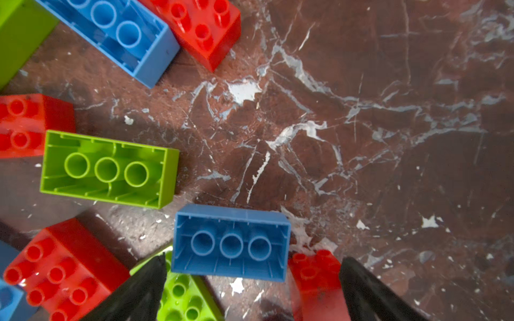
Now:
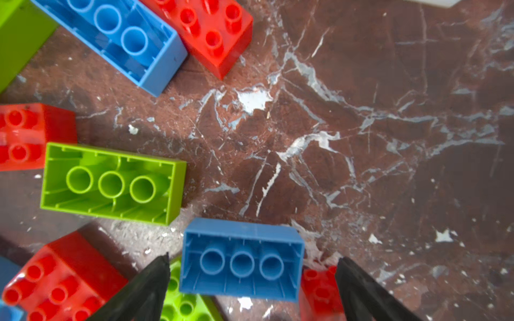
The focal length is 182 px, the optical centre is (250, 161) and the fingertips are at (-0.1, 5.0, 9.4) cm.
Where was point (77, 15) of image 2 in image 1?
[75, 11]
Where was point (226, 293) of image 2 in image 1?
[216, 273]
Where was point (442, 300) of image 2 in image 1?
[429, 284]
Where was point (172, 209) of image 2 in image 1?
[164, 192]
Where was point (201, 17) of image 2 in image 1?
[191, 11]
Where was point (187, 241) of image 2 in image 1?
[178, 224]
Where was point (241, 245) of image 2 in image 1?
[231, 228]
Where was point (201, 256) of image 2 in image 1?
[192, 238]
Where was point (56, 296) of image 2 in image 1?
[54, 276]
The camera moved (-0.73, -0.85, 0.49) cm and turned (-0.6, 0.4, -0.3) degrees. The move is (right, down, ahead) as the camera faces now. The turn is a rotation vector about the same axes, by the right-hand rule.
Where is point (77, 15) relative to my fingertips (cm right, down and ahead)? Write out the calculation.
Match in image 1: (75, 11)
Lens distortion: small
Without the rotation = (75, 11) rotated by (0.6, -0.4, 0.3) degrees = (72, 6)
Shift in y = 6 − 15 = -9 px, too small to triangulate
Depth by eye ≈ 10.2 cm
Right of the camera ≈ -9.7 cm
Down from the camera ≈ -7.8 cm
From the fingertips = (right, down, depth) − fingertips = (-9.7, -7.8, 10.2) − (-0.1, 5.0, 9.4) = (-9.6, -12.8, 0.8) cm
Between the fingers? no
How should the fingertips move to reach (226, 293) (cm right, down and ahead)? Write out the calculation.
Match in image 1: (216, 273)
Lens distortion: small
Without the rotation = (216, 273) rotated by (0.6, -0.4, 0.3) degrees = (214, 270)
Shift in y = 270 − 293 = -23 px
Pixels from centre = 270 − 161 = 109 px
Depth = (focal length × move down − pixels from centre × move ahead) ÷ shift = (182 × (-0.85) − 109 × 0.49) ÷ (-23) = (-154.7 − 53.41) ÷ (-23) = -208.11 ÷ (-23) = 9.0 cm
Right of the camera ≈ -1.2 cm
Down from the camera ≈ 6.1 cm
From the fingertips = (right, down, depth) − fingertips = (-1.2, 6.1, 9.0) − (-0.1, 5.0, 9.4) = (-1.1, 1.1, -0.4) cm
Between the fingers? yes
